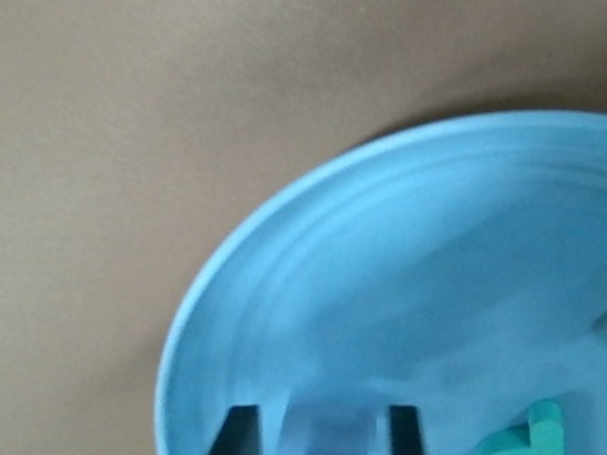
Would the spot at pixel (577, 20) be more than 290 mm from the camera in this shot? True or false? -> False.
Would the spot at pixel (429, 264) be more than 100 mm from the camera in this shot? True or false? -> True.
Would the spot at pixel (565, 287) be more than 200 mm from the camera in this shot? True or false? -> False.
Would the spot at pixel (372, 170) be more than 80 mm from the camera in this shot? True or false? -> True.
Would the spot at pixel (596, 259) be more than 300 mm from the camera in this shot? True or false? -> False.
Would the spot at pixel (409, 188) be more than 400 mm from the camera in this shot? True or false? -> False.
